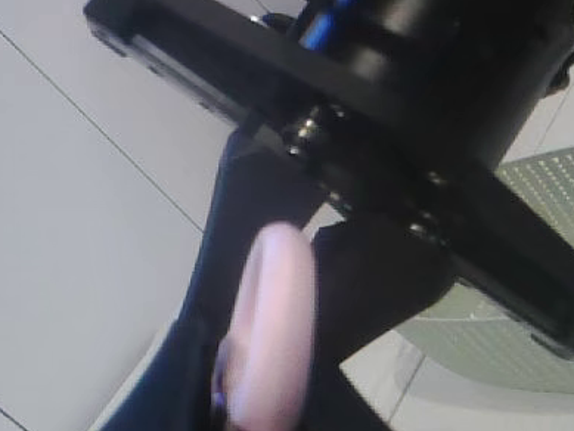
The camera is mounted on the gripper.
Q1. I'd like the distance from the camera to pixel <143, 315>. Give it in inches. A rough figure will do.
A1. 44

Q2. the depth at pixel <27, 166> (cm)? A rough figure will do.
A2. 101

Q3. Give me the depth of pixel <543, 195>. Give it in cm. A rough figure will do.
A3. 58

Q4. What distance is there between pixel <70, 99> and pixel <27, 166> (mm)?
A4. 121

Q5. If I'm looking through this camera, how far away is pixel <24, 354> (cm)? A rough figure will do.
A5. 100

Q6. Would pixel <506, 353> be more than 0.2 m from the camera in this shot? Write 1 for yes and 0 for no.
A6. 1

